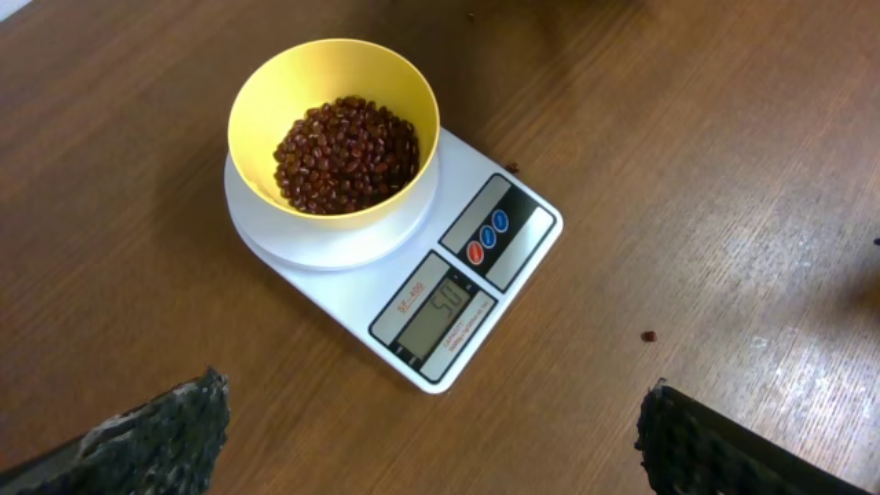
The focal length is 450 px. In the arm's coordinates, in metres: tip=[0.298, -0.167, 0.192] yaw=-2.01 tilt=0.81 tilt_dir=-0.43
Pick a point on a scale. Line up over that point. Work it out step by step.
Scale: pixel (417, 277)
Spot straight below the gripper: (442, 409)
Offset right in the picture ≈ -0.017 m
Offset up in the picture ≈ 0.080 m
Picture right, in the arm's axes = (cos(yaw), sin(yaw)) = (cos(-2.01), sin(-2.01)) = (-0.425, -0.905)
Picture up, in the arm's axes = (-sin(yaw), cos(yaw)) = (0.905, -0.425)
Move = offset right * picture right + offset up * picture up = -0.017 * (-0.425, -0.905) + 0.080 * (0.905, -0.425) = (0.080, -0.019) m
New position = tip + move = (0.298, -0.167) + (0.080, -0.019) = (0.378, -0.186) m
Length of the move = sqrt(0.080^2 + (-0.019)^2) = 0.082 m
Lined up to begin with (within 0.02 m)? 0.082 >= 0.02, so no
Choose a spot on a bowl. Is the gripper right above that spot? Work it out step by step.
Bowl: pixel (327, 69)
Spot straight below the gripper: (442, 409)
Offset right in the picture ≈ -0.075 m
Offset up in the picture ≈ 0.206 m
Picture right, in the arm's axes = (cos(yaw), sin(yaw)) = (cos(-2.01), sin(-2.01)) = (-0.425, -0.905)
Picture up, in the arm's axes = (-sin(yaw), cos(yaw)) = (0.905, -0.425)
Move = offset right * picture right + offset up * picture up = -0.075 * (-0.425, -0.905) + 0.206 * (0.905, -0.425) = (0.218, -0.020) m
New position = tip + move = (0.298, -0.167) + (0.218, -0.020) = (0.516, -0.187) m
Length of the move = sqrt(0.218^2 + (-0.020)^2) = 0.219 m
Lined up (within 0.02 m)? 0.219 >= 0.02, so no
